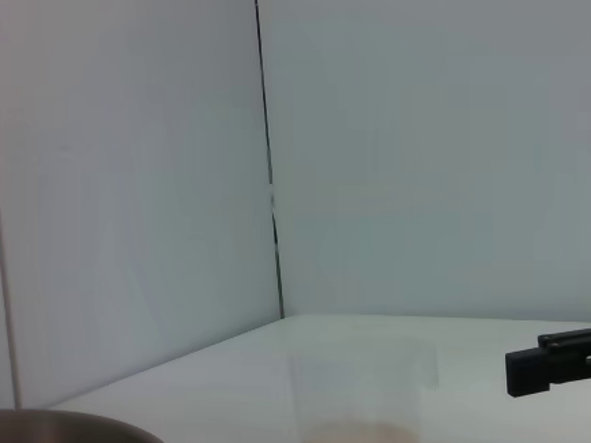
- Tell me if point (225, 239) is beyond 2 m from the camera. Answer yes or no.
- no
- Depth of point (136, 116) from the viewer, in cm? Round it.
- 72 cm
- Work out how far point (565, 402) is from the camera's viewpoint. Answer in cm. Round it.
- 56 cm
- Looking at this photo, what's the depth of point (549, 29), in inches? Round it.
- 29 in
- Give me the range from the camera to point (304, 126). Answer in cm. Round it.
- 86 cm
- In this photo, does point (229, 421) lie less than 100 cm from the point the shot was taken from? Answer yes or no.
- yes
